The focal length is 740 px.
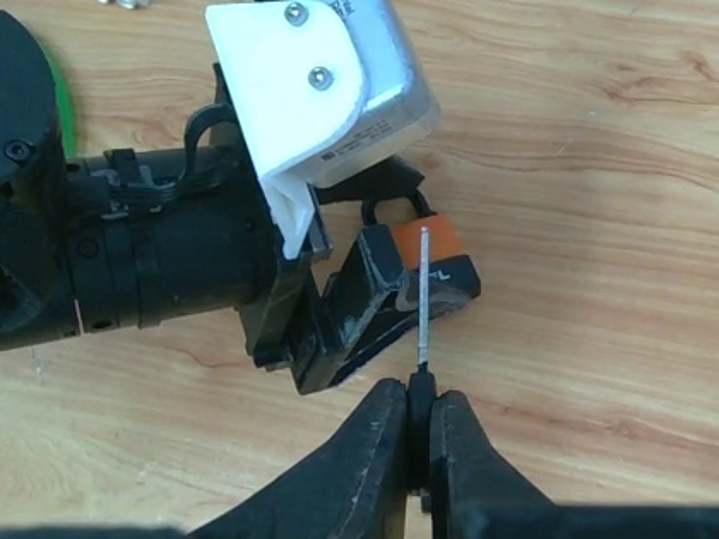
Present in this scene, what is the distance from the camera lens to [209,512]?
356 millimetres

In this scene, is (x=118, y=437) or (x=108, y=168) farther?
(x=118, y=437)

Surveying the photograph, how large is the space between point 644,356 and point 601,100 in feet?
0.424

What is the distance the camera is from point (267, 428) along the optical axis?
0.358 m

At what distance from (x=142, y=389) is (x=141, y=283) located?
158 millimetres

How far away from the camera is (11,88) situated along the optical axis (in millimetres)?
166

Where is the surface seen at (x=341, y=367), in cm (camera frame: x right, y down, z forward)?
(-0.6, 4.0, 29.7)

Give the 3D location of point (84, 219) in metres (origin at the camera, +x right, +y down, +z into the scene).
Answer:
(-0.079, -0.014, 0.226)

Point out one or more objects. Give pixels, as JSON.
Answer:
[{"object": "key", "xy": [421, 307]}, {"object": "padlock", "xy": [433, 240]}]

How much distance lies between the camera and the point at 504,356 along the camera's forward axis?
1.117ft

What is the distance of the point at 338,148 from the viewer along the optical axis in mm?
194

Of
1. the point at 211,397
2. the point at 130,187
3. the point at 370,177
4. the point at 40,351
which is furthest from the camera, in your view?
the point at 40,351

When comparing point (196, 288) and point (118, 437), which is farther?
point (118, 437)

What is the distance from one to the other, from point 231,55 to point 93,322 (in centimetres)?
9.9

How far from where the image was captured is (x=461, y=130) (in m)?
0.371

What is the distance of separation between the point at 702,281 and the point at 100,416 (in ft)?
0.987

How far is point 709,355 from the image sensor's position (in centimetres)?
31.9

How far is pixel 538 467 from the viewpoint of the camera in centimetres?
32.5
